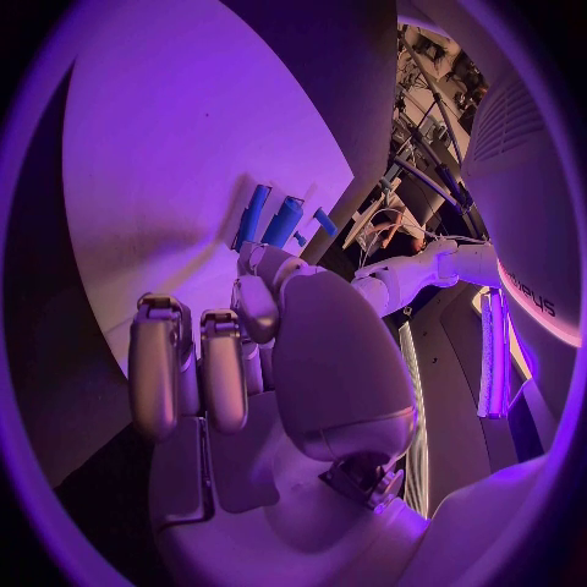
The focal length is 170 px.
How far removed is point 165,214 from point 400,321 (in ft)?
11.489

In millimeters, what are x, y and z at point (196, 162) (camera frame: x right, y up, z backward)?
(-52, 59, -72)

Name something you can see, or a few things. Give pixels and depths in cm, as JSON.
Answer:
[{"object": "narrow blue bar", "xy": [285, 220], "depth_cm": 14.7}]

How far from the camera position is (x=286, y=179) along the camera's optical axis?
5.81 inches

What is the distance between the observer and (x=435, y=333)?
1929 mm

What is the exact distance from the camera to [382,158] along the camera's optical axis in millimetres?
367

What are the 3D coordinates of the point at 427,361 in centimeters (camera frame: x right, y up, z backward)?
(199.9, -79.1, -179.9)

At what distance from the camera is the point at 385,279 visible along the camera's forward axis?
360 mm

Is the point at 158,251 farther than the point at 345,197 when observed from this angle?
No

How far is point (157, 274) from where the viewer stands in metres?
0.099

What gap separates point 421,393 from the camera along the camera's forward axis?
1.602 m

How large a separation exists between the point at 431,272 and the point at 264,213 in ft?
1.641

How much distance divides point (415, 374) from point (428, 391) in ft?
1.249

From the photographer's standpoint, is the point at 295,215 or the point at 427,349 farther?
the point at 427,349

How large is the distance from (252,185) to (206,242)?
2.12 inches

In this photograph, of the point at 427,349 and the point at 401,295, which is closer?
the point at 401,295

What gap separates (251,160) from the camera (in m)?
0.102

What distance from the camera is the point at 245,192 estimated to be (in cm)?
11.3
